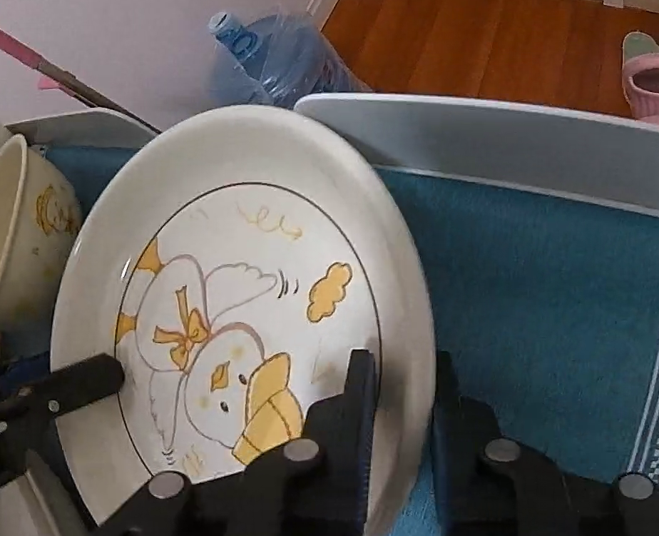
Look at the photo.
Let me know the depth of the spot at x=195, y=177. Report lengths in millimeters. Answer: 180
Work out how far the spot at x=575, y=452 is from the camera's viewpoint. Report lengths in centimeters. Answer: 11.2
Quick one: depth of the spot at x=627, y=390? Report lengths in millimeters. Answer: 109
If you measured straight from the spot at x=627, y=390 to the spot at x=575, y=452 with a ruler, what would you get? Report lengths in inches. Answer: 1.0
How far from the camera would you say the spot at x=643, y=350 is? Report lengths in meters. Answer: 0.109
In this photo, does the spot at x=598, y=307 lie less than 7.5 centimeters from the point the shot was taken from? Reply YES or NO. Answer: NO
